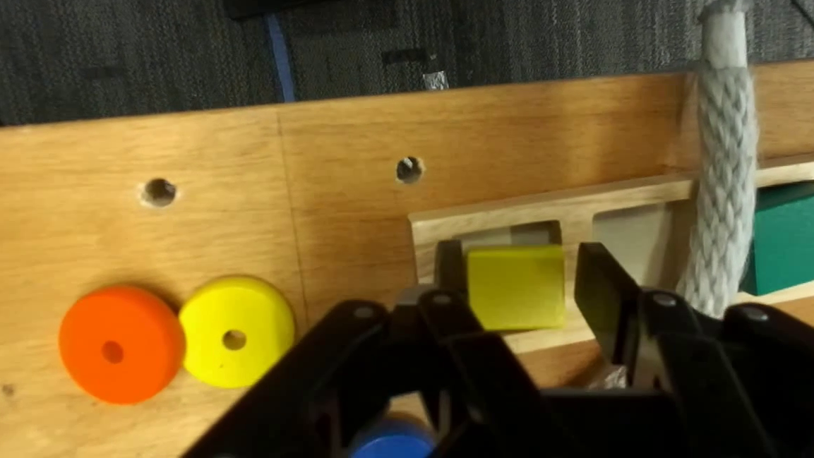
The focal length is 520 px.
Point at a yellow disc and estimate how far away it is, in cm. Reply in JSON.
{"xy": [237, 310], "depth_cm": 16.6}
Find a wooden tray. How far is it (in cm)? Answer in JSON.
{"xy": [575, 203], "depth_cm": 17.6}
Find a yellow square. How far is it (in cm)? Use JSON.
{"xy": [516, 288], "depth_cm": 16.5}
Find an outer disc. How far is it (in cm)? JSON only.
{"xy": [127, 334], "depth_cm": 15.5}
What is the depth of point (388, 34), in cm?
100.6
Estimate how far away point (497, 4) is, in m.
1.033
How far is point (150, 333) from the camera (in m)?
0.156
